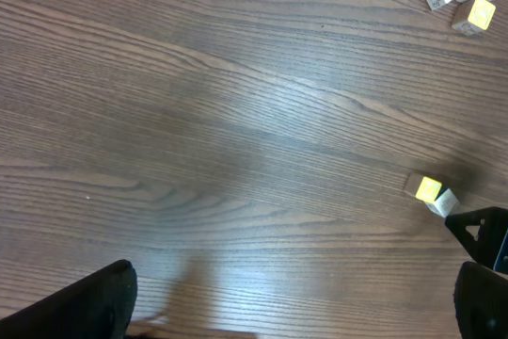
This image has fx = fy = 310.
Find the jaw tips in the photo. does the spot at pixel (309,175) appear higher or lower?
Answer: In the photo, the spot at pixel (309,175) appears higher than the jaw tips.
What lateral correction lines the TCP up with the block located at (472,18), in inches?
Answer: The sideways correction needed to align the end effector with the block located at (472,18) is 8.6 in to the right.
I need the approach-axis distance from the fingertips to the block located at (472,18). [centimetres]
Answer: Projected onto the approach axis, the distance from the fingertips to the block located at (472,18) comes to 33.8 cm.
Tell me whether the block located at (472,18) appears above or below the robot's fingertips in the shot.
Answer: In the shot, the block located at (472,18) is above the robot's fingertips.
